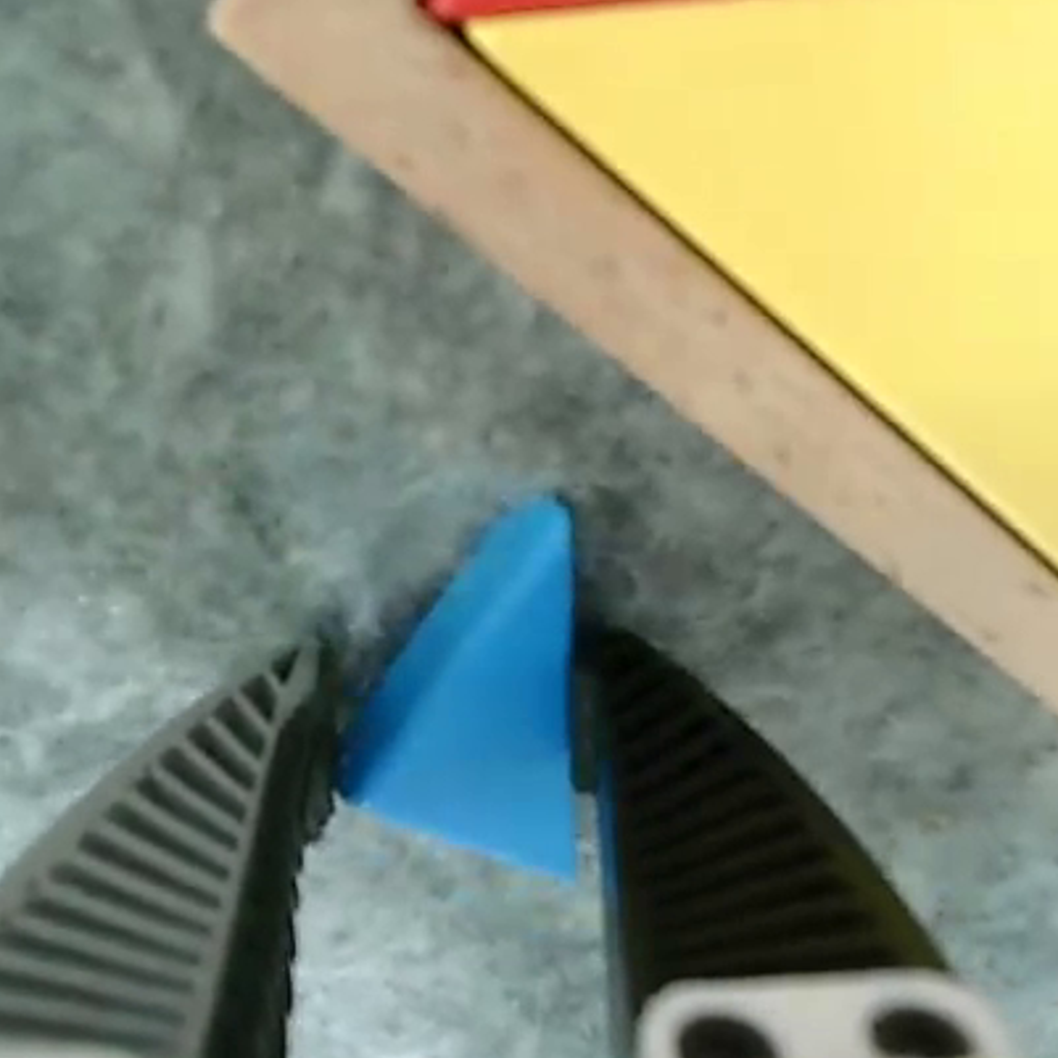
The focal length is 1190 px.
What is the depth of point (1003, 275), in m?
0.091
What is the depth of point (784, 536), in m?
0.115
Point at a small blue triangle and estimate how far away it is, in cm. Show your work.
Position in the image: (478, 700)
Edges: (375, 688), (571, 688)
Size in pixels = 571 - 375 = 196 px
Real size ≈ 2.0 cm
Distance from the camera = focal length * real size / size in pixels = 1190 * 2.0 / 196 = 12.1 cm
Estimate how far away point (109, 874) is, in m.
0.091
